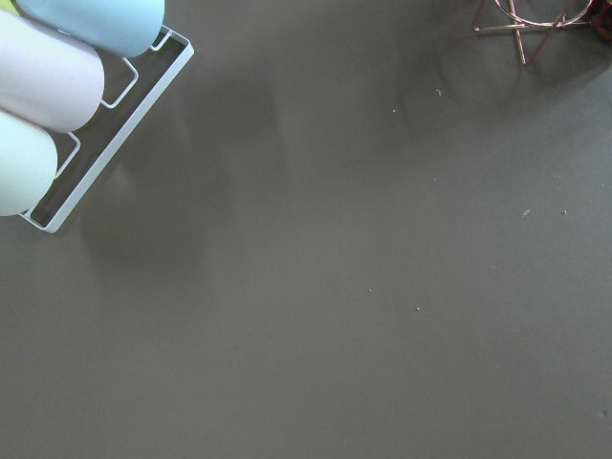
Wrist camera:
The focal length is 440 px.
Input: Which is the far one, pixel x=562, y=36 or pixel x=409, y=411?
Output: Pixel x=562, y=36.
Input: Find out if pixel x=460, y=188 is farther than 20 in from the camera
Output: Nope.
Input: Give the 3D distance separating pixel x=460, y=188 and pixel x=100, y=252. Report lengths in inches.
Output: 13 in.
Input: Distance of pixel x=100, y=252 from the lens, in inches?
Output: 16 in.
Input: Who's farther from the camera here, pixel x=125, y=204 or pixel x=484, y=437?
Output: Pixel x=125, y=204.
